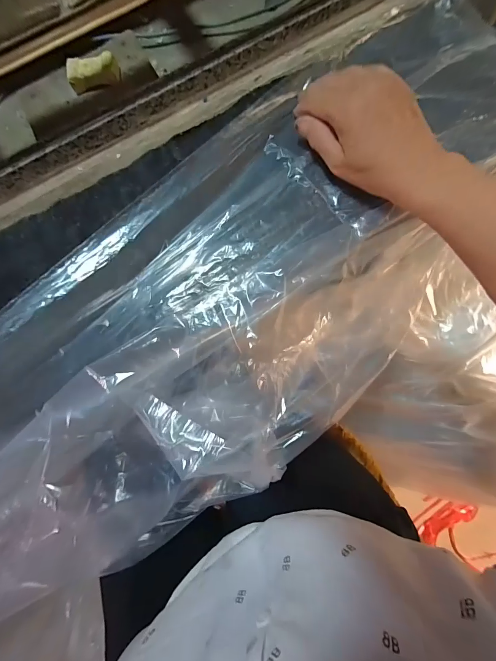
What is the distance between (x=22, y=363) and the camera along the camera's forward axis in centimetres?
28.1

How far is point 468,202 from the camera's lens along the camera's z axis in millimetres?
233

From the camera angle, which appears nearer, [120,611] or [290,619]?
[290,619]

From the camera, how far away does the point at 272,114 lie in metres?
0.315

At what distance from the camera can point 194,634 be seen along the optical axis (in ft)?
0.827

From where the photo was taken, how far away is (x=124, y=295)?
0.992ft

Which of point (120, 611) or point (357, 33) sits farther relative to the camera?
point (120, 611)

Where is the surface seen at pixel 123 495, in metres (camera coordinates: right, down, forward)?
(-0.177, 0.235, 0.427)

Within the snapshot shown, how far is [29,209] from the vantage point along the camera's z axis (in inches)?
13.06

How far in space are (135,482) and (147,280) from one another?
1.015 ft

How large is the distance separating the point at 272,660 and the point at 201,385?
0.832ft

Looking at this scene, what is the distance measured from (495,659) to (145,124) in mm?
492

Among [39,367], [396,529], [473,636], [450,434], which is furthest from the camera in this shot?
[450,434]

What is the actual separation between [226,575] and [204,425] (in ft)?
0.505

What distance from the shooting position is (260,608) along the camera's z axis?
0.806 feet

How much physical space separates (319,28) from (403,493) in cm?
115.9

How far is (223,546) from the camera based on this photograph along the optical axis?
36.4 cm

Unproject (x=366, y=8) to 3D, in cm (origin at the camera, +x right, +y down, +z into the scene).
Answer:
(12.9, -35.1, 32.7)

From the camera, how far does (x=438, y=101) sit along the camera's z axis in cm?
31.5

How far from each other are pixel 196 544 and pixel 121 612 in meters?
0.118

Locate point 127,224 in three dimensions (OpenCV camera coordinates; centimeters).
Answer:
(-11.2, -9.9, 28.0)

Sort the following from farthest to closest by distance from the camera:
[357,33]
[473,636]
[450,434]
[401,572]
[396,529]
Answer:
1. [450,434]
2. [396,529]
3. [357,33]
4. [401,572]
5. [473,636]
